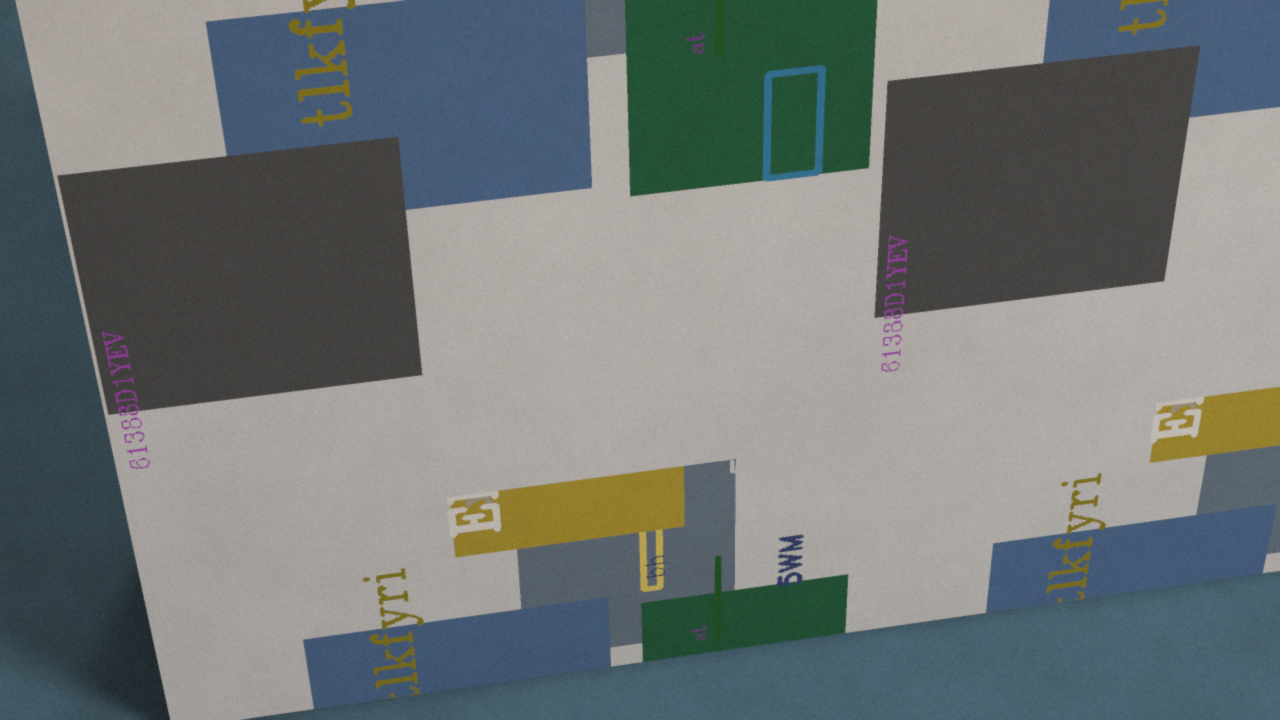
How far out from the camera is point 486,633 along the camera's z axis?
1.360 feet

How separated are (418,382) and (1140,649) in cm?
14.5

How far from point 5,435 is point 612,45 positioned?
0.195 m

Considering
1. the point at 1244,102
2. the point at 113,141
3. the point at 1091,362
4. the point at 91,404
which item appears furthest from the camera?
the point at 91,404

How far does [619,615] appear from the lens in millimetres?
417

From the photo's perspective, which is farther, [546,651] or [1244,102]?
[546,651]

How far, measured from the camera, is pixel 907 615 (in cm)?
43.1

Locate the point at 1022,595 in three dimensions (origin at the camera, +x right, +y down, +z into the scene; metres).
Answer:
(0.070, 0.043, 0.433)

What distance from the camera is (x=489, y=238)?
0.361 meters

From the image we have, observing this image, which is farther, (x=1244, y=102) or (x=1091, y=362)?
(x=1091, y=362)

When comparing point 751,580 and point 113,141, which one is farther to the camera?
point 751,580

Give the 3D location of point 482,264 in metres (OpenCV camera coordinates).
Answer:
(-0.024, -0.015, 0.364)

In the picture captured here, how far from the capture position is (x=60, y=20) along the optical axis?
1.067 ft

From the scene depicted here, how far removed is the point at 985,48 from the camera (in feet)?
1.165

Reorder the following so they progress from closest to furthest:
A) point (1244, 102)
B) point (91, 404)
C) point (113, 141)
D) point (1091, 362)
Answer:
point (113, 141) → point (1244, 102) → point (1091, 362) → point (91, 404)

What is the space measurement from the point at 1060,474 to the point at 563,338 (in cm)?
9.8

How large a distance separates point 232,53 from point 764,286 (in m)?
0.094

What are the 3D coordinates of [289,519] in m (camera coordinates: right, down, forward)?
(-0.058, 0.026, 0.390)

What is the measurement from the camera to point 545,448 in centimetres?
39.0

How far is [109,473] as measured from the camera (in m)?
0.470

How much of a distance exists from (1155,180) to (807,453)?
0.243 ft

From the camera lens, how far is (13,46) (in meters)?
0.596

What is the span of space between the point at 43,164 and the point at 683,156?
246 mm
